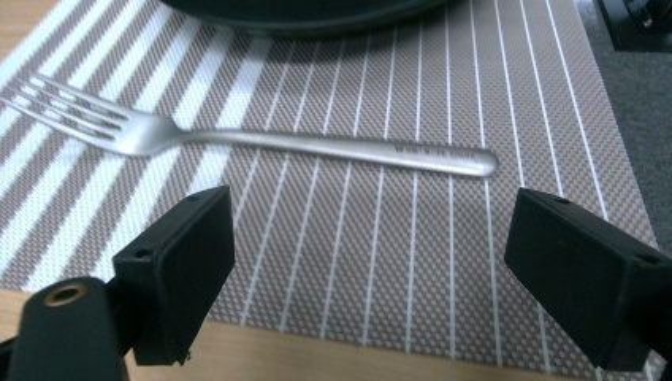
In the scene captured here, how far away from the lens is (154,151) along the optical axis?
145 mm

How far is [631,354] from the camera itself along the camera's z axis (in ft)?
0.216

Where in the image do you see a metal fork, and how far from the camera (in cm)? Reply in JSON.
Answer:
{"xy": [262, 142], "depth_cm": 13.9}

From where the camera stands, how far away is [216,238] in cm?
8.8

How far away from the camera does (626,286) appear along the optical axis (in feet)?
0.205

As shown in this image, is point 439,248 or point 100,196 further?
point 100,196

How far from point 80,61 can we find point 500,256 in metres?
0.226

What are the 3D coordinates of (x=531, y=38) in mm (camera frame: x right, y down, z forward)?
(95, -73, 164)

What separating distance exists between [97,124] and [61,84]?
46mm

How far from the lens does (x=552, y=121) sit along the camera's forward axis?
0.138m

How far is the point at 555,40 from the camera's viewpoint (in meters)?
0.161

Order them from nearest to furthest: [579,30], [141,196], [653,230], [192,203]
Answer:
[192,203]
[653,230]
[141,196]
[579,30]

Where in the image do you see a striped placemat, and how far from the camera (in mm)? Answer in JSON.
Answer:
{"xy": [381, 238], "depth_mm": 118}

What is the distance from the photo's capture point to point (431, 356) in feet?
0.324

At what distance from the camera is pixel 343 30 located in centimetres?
15.7

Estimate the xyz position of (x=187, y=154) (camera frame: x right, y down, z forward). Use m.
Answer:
(-0.062, -0.015, 0.145)

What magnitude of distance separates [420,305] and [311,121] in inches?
3.39

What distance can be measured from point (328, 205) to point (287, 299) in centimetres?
3.6

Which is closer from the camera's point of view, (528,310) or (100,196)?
(528,310)

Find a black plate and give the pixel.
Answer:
[309,15]
